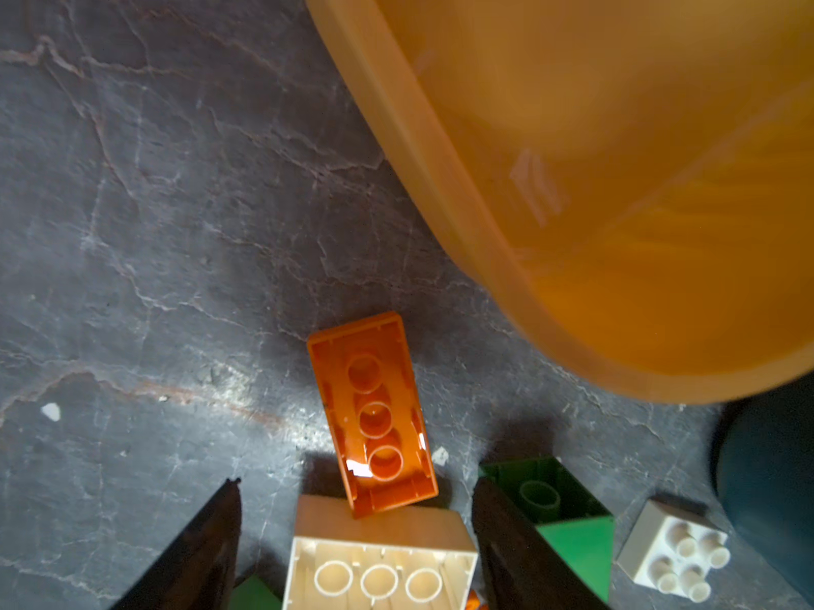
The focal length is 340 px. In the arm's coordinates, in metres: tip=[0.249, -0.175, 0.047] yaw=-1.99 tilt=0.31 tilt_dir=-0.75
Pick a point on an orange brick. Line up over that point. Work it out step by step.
Orange brick: pixel (358, 354)
Going straight down, the gripper lands at: (349, 444)
Offset right in the picture ≈ 0.003 m
Offset up in the picture ≈ 0.031 m
Picture right, in the arm's axes = (cos(yaw), sin(yaw)) = (cos(-1.99), sin(-1.99)) = (-0.407, -0.913)
Picture up, in the arm's axes = (-sin(yaw), cos(yaw)) = (0.913, -0.407)
Move = offset right × picture right + offset up × picture up = 0.003 × (-0.407, -0.913) + 0.031 × (0.913, -0.407) = (0.027, -0.015) m
Goal = tip + move = (0.249, -0.175) + (0.027, -0.015) = (0.276, -0.190) m
Length of the move = √(0.027² + (-0.015)²) = 0.031 m
Lined up to begin with (within 0.02 m)? 0.031 ≥ 0.02, so no
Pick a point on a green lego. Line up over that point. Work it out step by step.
Green lego: pixel (555, 502)
Going straight down, the gripper lands at: (349, 444)
Offset right in the picture ≈ 0.071 m
Offset up in the picture ≈ -0.020 m
Picture right, in the arm's axes = (cos(yaw), sin(yaw)) = (cos(-1.99), sin(-1.99)) = (-0.407, -0.913)
Picture up, in the arm's axes = (-sin(yaw), cos(yaw)) = (0.913, -0.407)
Move = offset right × picture right + offset up × picture up = 0.071 × (-0.407, -0.913) + (-0.020) × (0.913, -0.407) = (-0.047, -0.057) m
Goal = tip + move = (0.249, -0.175) + (-0.047, -0.057) = (0.202, -0.232) m
Length of the move = √((-0.047)² + (-0.057)²) = 0.074 m
Lined up to begin with (within 0.02 m)? 0.074 ≥ 0.02, so no
